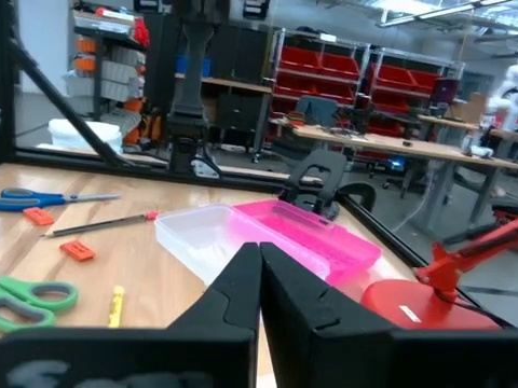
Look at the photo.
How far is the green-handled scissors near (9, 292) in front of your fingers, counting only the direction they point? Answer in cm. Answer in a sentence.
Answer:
In the pointing direction, the distance still to close between the jaws and the green-handled scissors near (9, 292) is 18.6 centimetres.
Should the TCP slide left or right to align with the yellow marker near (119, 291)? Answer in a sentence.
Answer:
From the hand's current position, the yellow marker near (119, 291) is to the left.
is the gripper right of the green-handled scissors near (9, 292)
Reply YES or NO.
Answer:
YES
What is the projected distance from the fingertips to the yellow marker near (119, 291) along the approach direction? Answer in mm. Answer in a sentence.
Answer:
The approach-axis offset between the TCP and the yellow marker near (119, 291) is 208 millimetres.
